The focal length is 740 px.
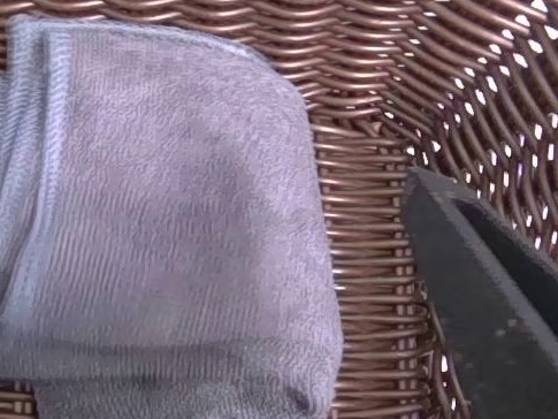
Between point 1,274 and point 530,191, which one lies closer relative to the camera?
point 1,274

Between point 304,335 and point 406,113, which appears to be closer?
point 304,335

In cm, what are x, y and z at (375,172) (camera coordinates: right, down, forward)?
(3.0, -1.2, 26.0)

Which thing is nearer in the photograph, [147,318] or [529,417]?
[529,417]

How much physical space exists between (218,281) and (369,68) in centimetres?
9.3

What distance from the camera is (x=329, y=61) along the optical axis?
0.237 meters

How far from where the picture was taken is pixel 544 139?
21.8 centimetres

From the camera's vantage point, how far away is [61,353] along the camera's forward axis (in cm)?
17.8

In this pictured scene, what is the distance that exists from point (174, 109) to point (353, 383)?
101 millimetres

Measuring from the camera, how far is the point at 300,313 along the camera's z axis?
18.9cm

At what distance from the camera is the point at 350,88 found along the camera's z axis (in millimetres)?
249

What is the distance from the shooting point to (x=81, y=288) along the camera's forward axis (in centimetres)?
17.7

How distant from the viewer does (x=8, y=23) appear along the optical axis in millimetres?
210

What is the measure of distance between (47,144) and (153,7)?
0.051m

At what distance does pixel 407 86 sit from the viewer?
0.813 ft

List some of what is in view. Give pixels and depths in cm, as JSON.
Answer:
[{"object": "grey cloth", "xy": [150, 251], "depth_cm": 18.4}]

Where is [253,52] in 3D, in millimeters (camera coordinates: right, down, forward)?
(-9, -46, 223)

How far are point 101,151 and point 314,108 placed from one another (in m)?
0.087
